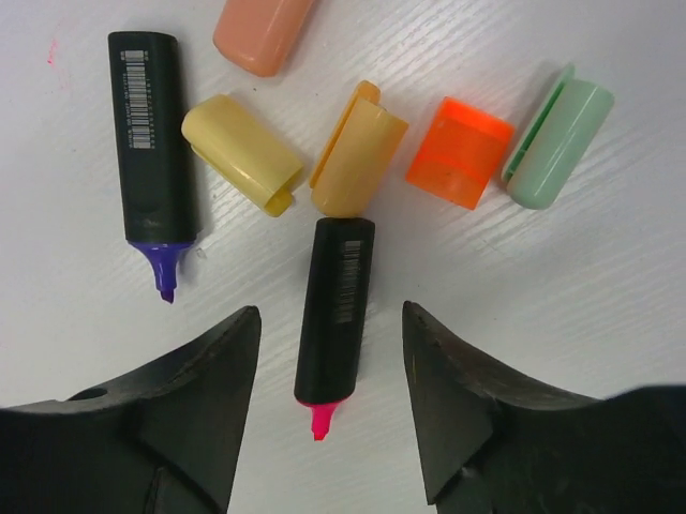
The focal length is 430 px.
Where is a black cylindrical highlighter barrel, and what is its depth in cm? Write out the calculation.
Pixel: (344, 241)
Endpoints: (304, 307), (365, 315)
Span in the image = sqrt((365 - 304)**2 + (315 - 307)**2) = 62 px
Real span ~ 2.4 cm
Distance from the camera = focal length * real span / span in the image = 430 * 2.4 / 62 = 16.6 cm
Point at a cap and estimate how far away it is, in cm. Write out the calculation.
Pixel: (553, 144)
Endpoints: (529, 124), (581, 156)
Span in the image = sqrt((581 - 529)**2 + (156 - 124)**2) = 61 px
Real span ~ 1.9 cm
Distance from the camera = focal length * real span / span in the image = 430 * 1.9 / 61 = 13.4 cm
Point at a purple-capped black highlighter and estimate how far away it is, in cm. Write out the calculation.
Pixel: (158, 186)
Endpoints: (142, 32), (169, 302)
Span in the image = sqrt((169 - 142)**2 + (302 - 32)**2) = 271 px
Real span ~ 9.9 cm
Distance from the camera = focal length * real span / span in the image = 430 * 9.9 / 271 = 15.7 cm
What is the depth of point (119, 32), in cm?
14.2
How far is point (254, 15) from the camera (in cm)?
13.0
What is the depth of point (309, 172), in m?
0.160
